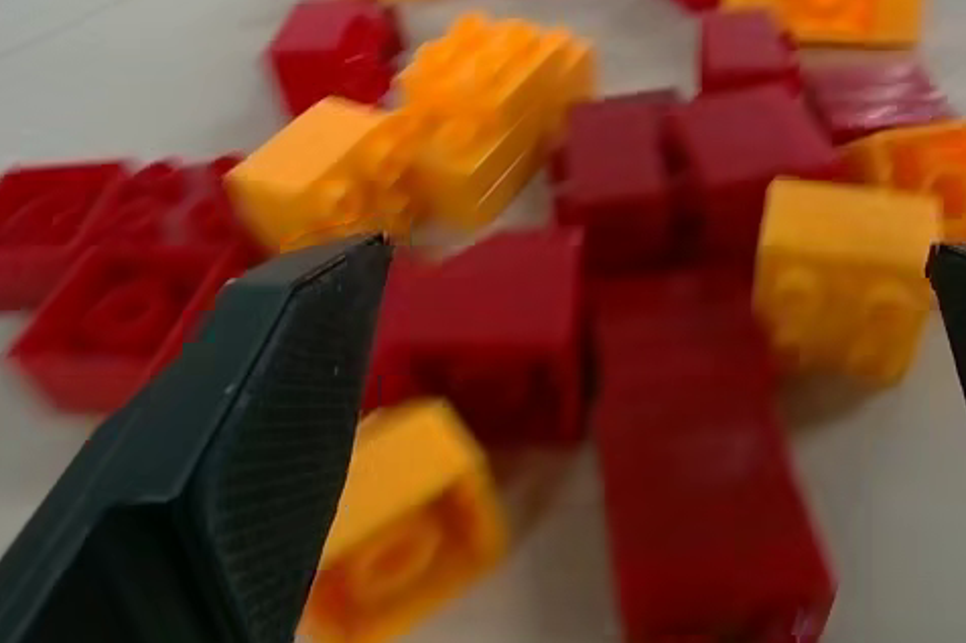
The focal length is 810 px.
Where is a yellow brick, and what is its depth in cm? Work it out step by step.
Pixel: (841, 293)
Edge pixels: (831, 371), (857, 188)
Size in the image = √((857 − 831)² + (371 − 188)²) = 185 px
Actual size ≈ 3.4 cm
Depth = focal length × actual size ÷ size in the image = 810 × 3.4 ÷ 185 = 14.9 cm
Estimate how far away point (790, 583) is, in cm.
10.6
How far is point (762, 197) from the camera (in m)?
0.155
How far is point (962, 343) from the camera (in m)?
0.097
